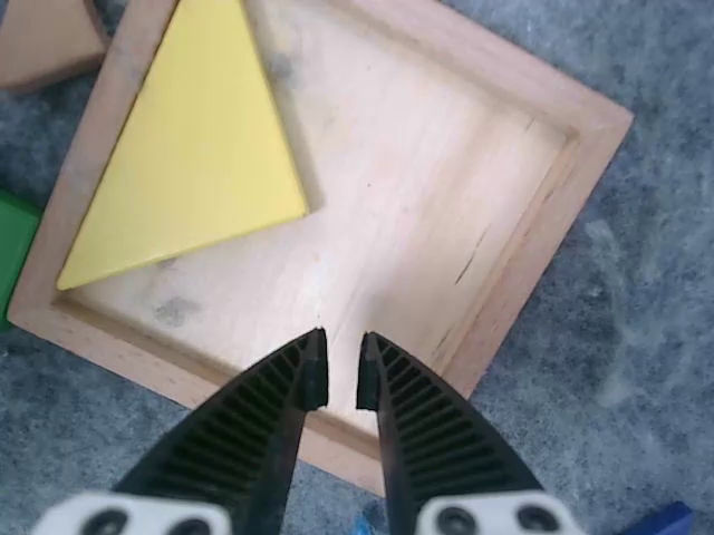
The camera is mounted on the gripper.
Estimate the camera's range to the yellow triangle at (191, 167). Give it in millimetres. Roughly 129 millimetres.
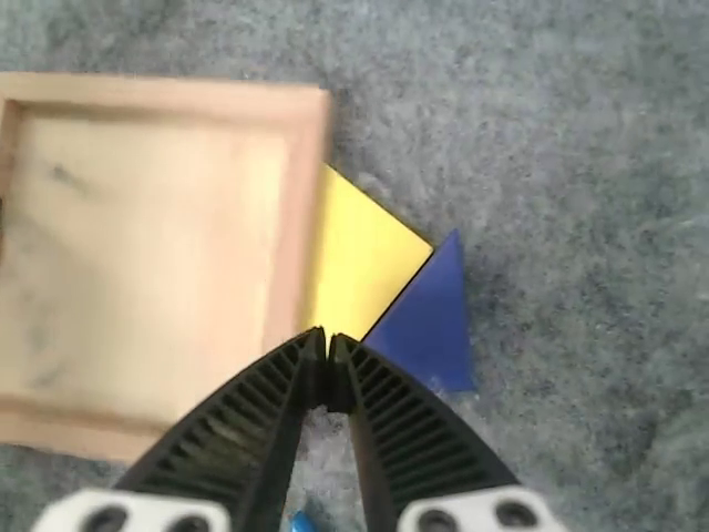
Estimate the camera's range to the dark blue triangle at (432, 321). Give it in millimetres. Roughly 149 millimetres.
